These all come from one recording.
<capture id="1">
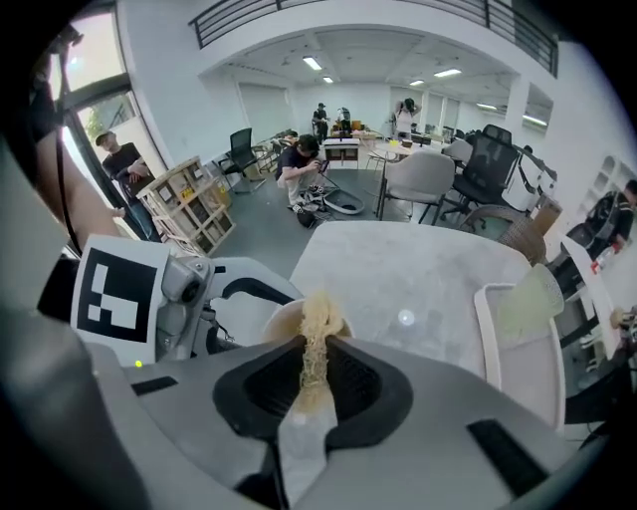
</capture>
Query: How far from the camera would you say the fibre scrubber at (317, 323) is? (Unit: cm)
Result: 11 cm
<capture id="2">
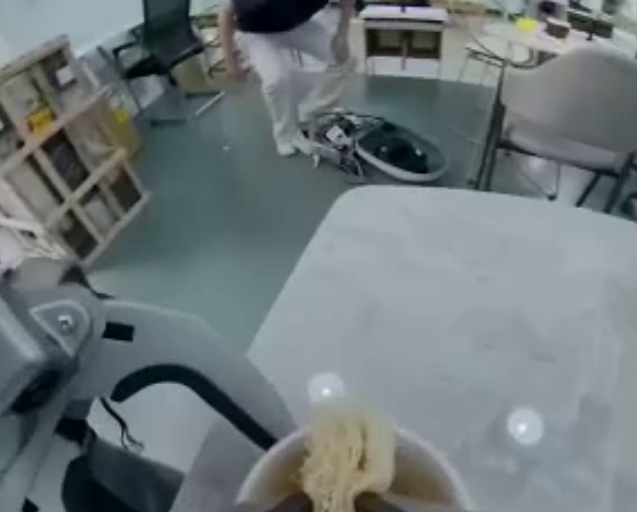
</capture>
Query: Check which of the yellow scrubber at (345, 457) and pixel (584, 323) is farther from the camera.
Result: Pixel (584, 323)
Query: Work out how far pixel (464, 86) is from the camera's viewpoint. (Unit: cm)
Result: 232 cm
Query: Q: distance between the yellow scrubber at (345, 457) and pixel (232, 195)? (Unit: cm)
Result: 166 cm
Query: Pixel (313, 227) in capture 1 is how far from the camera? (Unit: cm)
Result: 149 cm
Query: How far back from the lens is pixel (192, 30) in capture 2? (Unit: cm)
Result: 217 cm
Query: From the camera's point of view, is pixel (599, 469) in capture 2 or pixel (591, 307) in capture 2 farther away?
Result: Pixel (591, 307) in capture 2
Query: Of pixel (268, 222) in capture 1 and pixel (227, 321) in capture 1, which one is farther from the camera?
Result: Pixel (268, 222) in capture 1
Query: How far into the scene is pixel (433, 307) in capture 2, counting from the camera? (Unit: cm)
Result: 25 cm
